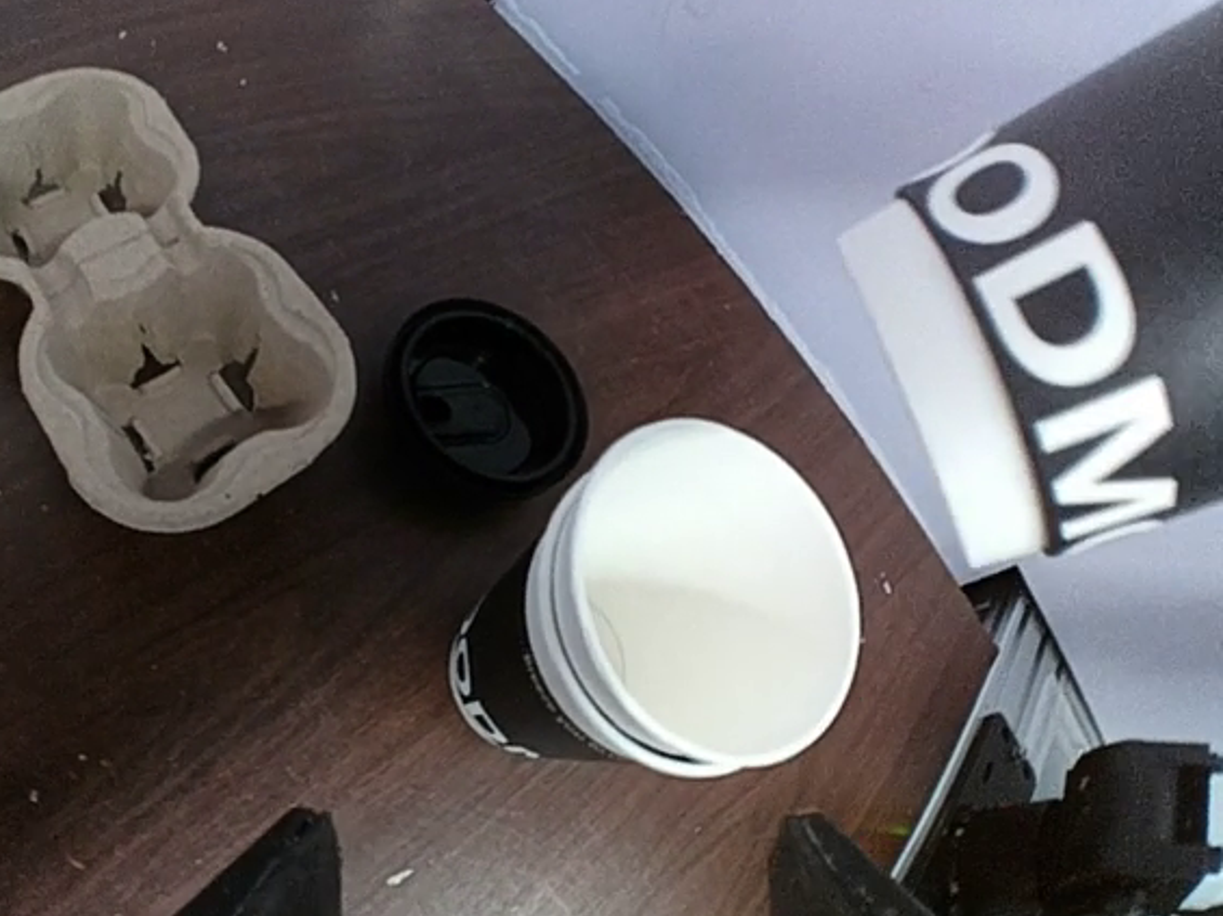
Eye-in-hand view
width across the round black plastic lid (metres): 0.089
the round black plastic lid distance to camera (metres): 0.307
